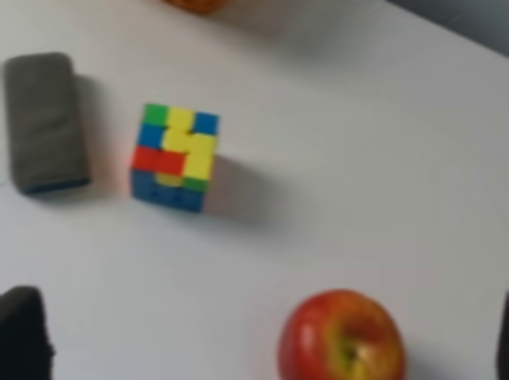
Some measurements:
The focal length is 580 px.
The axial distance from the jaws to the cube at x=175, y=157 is 10.6 inches.
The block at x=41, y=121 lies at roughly 17.1 inches from the camera.
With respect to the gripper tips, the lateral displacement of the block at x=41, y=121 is 6.4 inches to the left.
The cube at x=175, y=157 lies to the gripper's left.
